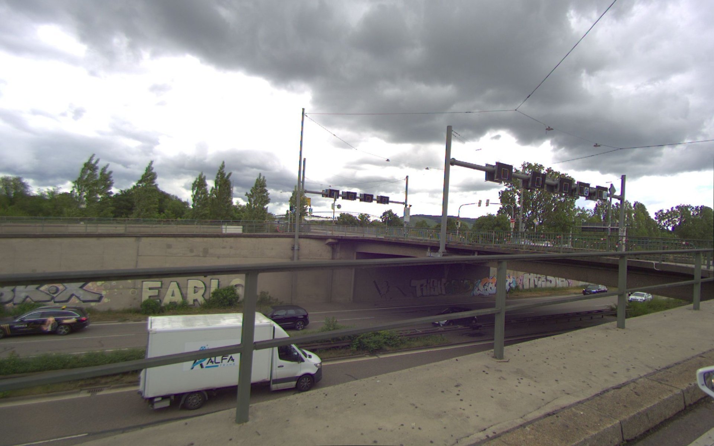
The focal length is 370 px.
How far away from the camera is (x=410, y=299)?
1595 inches

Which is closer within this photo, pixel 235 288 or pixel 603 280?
pixel 603 280

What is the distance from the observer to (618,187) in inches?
1503

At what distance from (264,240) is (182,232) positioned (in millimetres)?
6926

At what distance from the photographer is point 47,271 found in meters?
26.1

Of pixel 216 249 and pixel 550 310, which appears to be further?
pixel 550 310

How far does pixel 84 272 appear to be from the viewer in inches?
1070

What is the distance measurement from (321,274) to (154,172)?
21.1 metres

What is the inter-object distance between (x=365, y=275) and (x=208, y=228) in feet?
55.7

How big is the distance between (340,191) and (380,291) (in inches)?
870

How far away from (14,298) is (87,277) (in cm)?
421

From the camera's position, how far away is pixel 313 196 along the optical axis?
2142 inches

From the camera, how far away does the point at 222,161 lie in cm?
4827

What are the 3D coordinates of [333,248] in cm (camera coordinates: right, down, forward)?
(-273, 221, 3754)

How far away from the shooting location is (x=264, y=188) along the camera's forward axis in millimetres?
45668

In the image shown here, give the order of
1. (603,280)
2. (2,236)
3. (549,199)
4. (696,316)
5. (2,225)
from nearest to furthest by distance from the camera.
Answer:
(696,316) < (603,280) < (2,236) < (2,225) < (549,199)

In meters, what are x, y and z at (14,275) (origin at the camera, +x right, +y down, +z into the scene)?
(-23.78, 3.33, 25.22)

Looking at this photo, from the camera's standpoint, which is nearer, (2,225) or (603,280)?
(603,280)

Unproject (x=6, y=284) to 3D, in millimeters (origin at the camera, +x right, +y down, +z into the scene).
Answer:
(-24151, 3866, 24994)

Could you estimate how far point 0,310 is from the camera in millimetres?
24483

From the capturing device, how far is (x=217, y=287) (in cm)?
3142

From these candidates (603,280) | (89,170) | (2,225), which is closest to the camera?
(603,280)

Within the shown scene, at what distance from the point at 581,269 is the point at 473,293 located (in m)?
29.6
